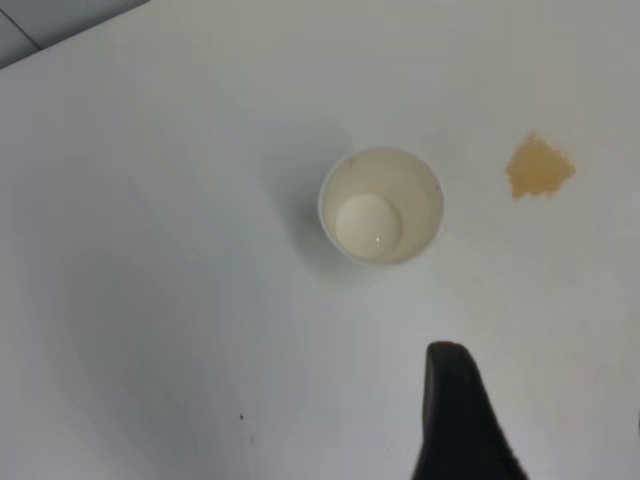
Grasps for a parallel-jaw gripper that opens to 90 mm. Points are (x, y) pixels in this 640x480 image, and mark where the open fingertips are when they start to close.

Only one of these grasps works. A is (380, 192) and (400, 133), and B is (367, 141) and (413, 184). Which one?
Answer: A

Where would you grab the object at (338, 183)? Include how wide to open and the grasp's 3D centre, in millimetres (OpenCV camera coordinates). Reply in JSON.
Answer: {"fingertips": [[412, 268], [433, 156]], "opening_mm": 90, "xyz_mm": [75, -27, 475]}

